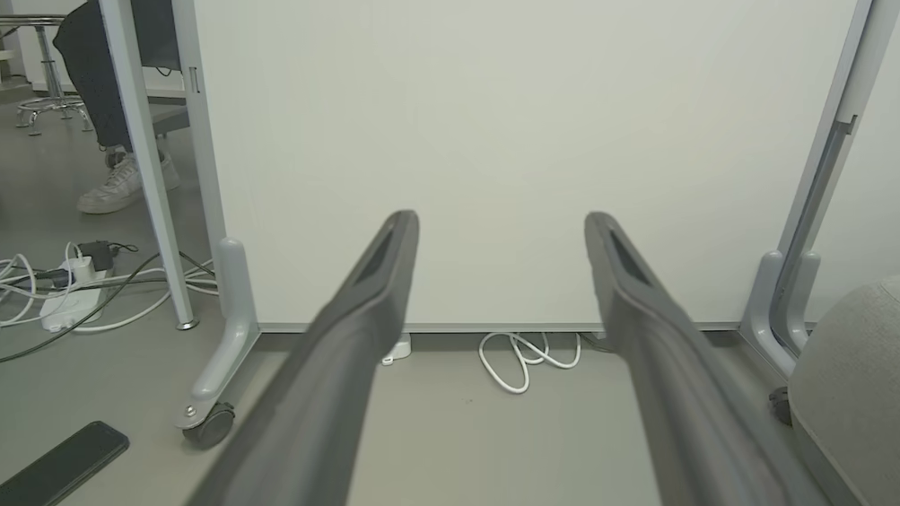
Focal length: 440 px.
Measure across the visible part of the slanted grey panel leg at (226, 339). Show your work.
True size ≈ 24.0 cm
Edge pixels: (208, 416), (246, 259)
Apparent size = √((246 − 208)² + (416 − 259)²) = 162 px
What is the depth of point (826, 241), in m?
0.833
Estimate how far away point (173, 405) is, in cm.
68.9
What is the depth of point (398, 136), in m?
0.675
